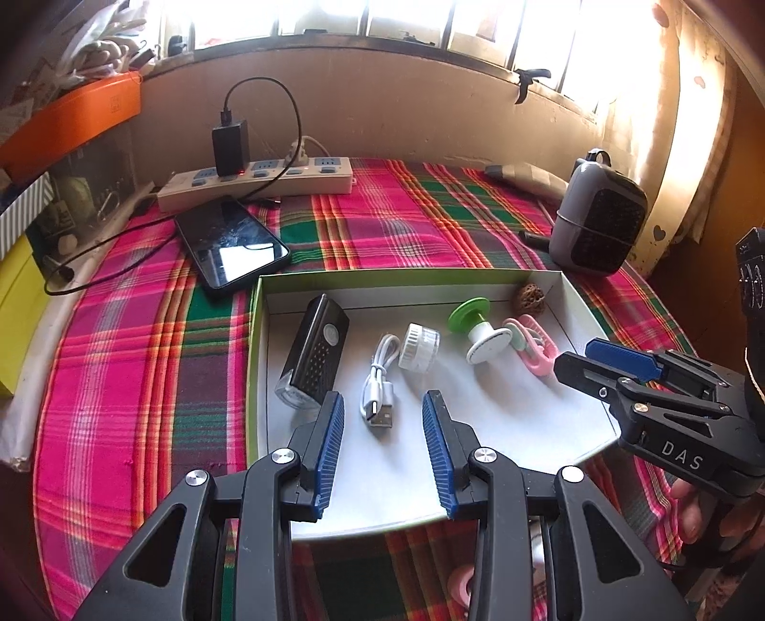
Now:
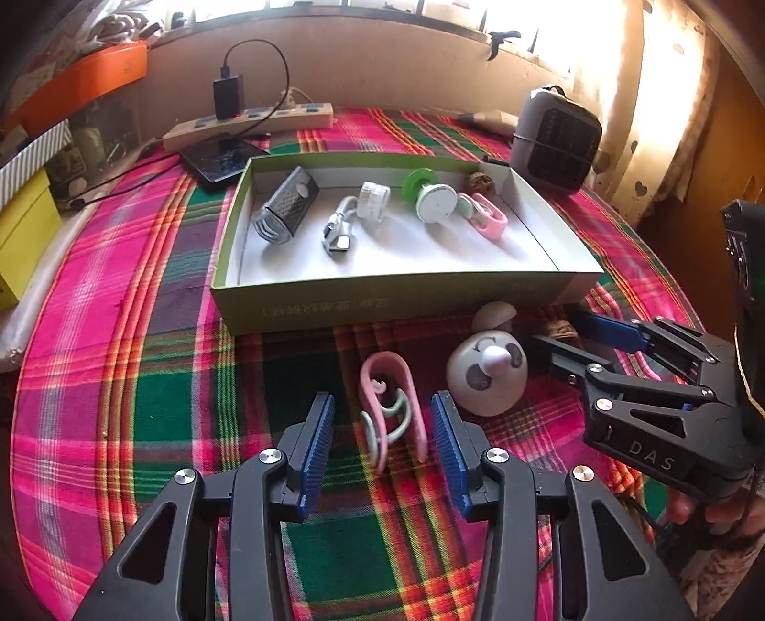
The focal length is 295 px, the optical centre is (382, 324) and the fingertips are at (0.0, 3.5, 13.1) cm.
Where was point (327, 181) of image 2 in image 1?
[357, 301]
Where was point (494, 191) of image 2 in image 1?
[544, 305]
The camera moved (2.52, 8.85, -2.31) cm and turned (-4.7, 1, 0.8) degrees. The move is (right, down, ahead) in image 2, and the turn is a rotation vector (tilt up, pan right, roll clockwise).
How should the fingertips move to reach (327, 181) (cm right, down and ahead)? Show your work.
Same point in image 1: (357, 301)
Lens distortion: too large to triangulate
Depth ≈ 22.4 cm
Right of the camera ≈ -4.7 cm
Down from the camera ≈ -12.0 cm
Offset = (right, down, depth) - fingertips = (-4.7, -12.0, 22.4) - (0.0, 3.5, 13.1) = (-4.7, -15.5, 9.3) cm
Between the fingers? no
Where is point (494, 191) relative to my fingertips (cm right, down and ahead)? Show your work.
Same point in image 1: (544, 305)
Lens distortion: too large to triangulate
Depth ≈ 23.7 cm
Right of the camera ≈ 10.2 cm
Down from the camera ≈ -12.2 cm
Offset = (right, down, depth) - fingertips = (10.2, -12.2, 23.7) - (0.0, 3.5, 13.1) = (10.2, -15.7, 10.6) cm
Between the fingers? no
